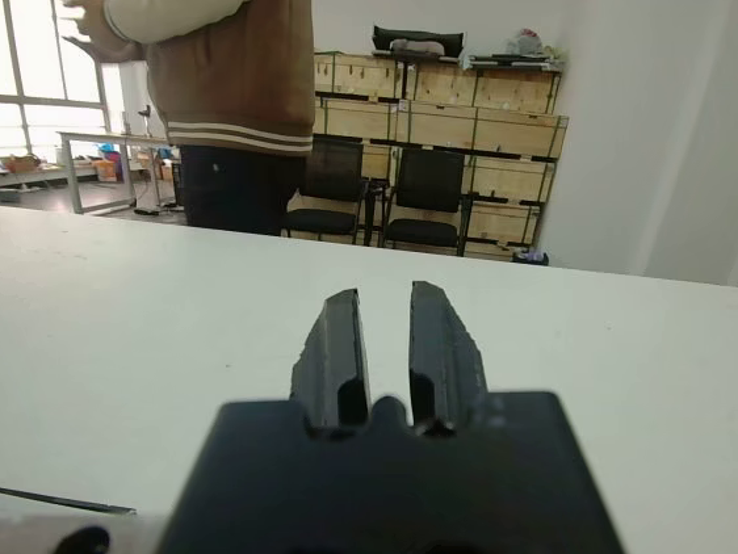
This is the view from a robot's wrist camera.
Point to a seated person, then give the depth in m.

I can't see the seated person here.

